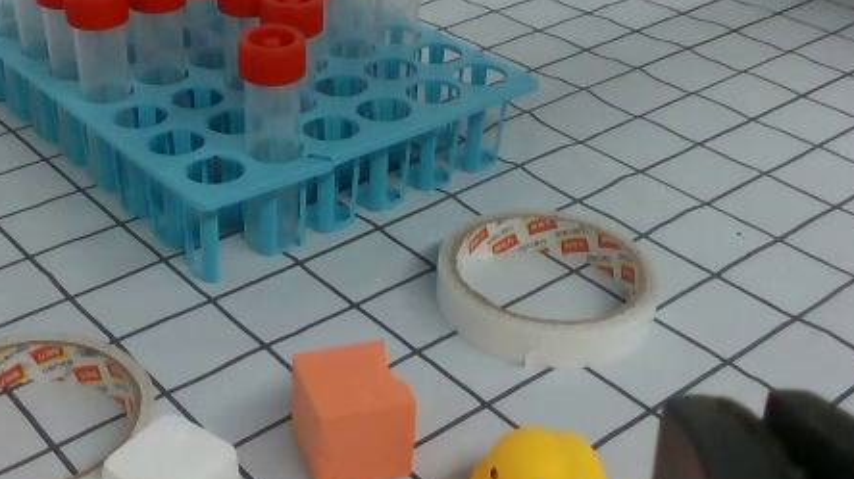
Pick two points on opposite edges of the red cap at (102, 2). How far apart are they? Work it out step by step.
Physical span ~ 2.8 cm
Opposite edges: (64, 2), (125, 2)
Span in the image = 125 - 64 = 61 px
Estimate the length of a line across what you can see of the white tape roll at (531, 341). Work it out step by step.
Physical span ~ 9.2 cm
Opposite edges: (437, 289), (654, 289)
Span in the image = 654 - 437 = 217 px
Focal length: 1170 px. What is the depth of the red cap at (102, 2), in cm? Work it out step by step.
Depth = focal length * physical span / span in the image = 1170 * 2.8 / 61 = 53.7 cm
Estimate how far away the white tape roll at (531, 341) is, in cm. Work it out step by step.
Depth = focal length * physical span / span in the image = 1170 * 9.2 / 217 = 49.6 cm
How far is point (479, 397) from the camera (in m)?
0.463
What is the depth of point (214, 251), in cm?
52.1
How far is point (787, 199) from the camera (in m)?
0.602
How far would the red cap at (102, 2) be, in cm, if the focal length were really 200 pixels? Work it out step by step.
Depth = focal length * physical span / span in the image = 200 * 2.8 / 61 = 9.2 cm
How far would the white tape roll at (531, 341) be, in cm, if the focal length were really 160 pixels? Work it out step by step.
Depth = focal length * physical span / span in the image = 160 * 9.2 / 217 = 6.8 cm
